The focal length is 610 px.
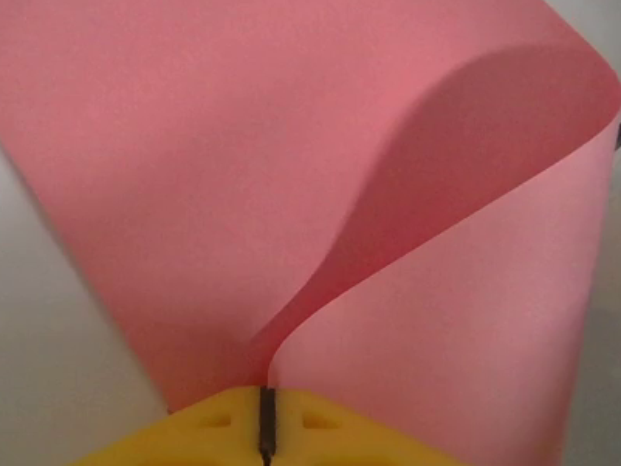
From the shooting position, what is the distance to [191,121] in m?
0.092

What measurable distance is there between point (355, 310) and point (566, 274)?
4.6 centimetres

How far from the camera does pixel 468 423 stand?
0.366 ft

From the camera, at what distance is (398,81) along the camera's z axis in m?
0.108

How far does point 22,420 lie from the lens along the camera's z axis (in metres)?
0.083

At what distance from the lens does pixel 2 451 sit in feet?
0.270

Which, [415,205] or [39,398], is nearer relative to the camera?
[39,398]

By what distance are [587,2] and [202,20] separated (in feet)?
0.276

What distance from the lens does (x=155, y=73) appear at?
3.55 inches

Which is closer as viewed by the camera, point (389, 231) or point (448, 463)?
point (448, 463)

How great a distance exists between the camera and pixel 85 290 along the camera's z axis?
0.286 ft

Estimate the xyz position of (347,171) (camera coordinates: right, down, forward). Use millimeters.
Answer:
(6, -11, 104)

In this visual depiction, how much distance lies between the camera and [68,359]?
0.086 metres

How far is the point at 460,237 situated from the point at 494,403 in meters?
0.030

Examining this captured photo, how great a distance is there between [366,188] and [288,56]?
26 mm

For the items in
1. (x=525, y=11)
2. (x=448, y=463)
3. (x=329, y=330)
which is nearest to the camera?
(x=448, y=463)

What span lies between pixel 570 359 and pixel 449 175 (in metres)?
0.044

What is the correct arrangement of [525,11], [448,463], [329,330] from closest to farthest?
[448,463] → [329,330] → [525,11]

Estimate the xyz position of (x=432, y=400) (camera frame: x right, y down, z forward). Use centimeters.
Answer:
(2.1, 2.8, 10.9)

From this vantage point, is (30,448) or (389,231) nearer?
(30,448)

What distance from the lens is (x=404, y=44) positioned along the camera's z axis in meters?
0.109

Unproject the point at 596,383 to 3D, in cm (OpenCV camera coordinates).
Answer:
(5.7, 3.0, 12.8)

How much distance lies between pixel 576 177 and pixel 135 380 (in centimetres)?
9.1
